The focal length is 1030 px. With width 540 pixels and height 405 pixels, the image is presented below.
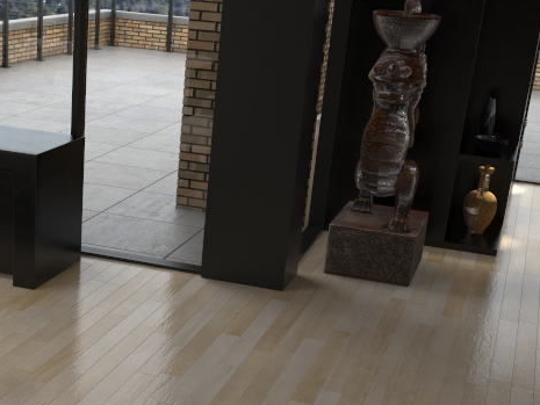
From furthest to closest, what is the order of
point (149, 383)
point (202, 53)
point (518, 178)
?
point (518, 178), point (202, 53), point (149, 383)

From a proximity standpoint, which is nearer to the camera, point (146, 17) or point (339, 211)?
point (146, 17)

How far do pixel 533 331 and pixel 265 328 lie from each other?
1.47m

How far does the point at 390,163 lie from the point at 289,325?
4.35ft

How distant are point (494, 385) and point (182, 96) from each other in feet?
7.69

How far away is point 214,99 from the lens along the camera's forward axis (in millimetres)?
5812

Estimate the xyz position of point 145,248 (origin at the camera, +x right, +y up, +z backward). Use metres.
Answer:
(-0.74, -0.27, -6.11)

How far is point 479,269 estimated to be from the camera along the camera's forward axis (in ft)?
21.8

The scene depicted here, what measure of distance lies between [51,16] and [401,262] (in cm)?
247

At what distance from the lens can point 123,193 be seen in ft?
19.9

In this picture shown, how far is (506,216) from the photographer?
810 centimetres

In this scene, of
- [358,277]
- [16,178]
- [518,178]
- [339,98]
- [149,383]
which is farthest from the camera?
[518,178]

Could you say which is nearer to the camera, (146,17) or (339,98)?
(146,17)

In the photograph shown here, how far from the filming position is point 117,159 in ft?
19.8

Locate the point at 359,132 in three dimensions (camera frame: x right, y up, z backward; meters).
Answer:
(0.58, 0.45, -7.02)

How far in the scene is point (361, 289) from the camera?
601 cm

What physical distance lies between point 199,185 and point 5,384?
203 cm

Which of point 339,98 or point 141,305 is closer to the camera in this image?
point 141,305

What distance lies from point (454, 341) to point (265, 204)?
1.27m

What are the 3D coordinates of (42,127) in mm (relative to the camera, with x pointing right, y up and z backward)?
(-1352, 451, -6106)

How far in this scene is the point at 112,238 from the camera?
6147 mm

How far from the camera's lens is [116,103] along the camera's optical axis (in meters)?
5.96

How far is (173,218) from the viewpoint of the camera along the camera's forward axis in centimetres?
602
